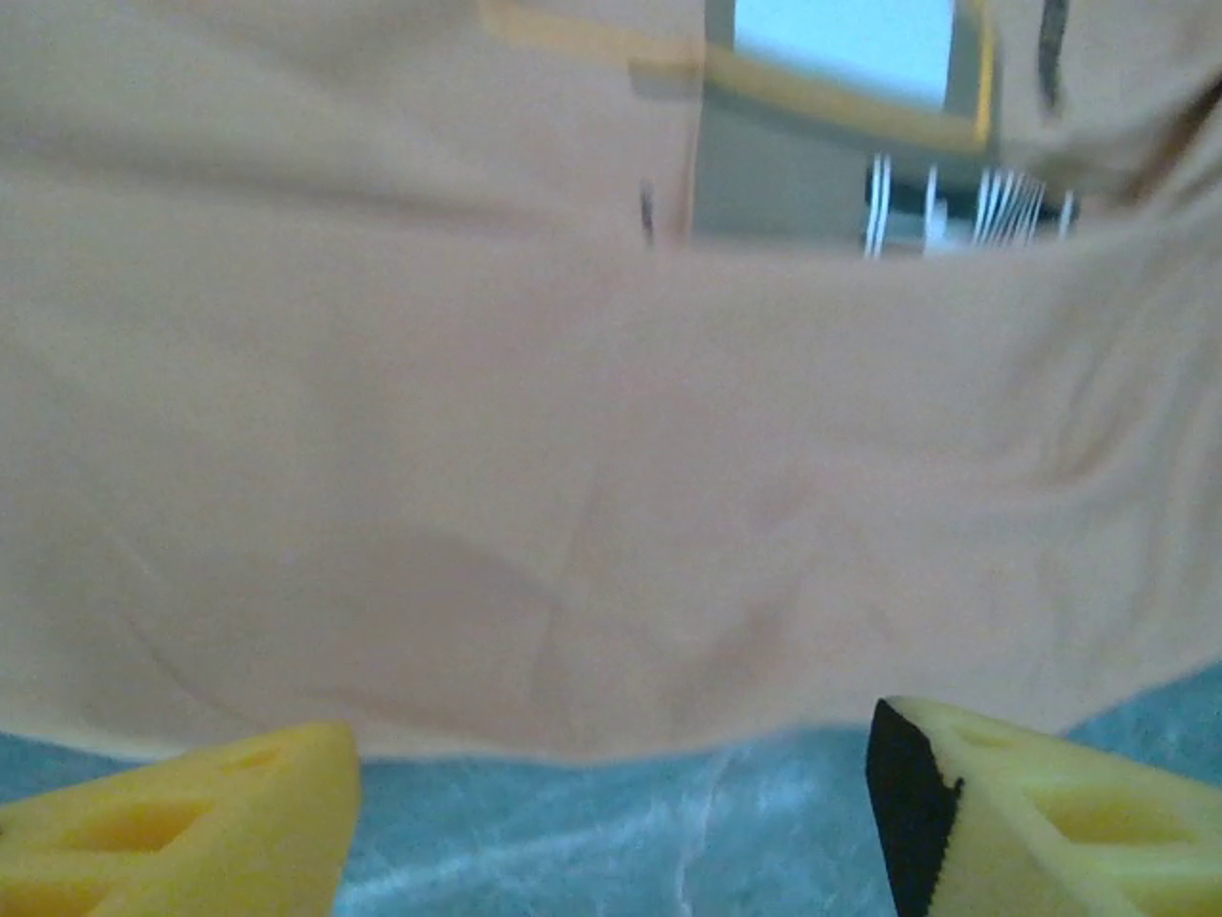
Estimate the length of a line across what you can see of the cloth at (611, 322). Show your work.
Physical size ≈ 15.6 cm
Edge pixels: (611, 65), (611, 757)
Size in the image = 757 − 65 = 692 px
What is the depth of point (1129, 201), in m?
0.219
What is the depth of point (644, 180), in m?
0.172
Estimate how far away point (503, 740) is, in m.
0.159
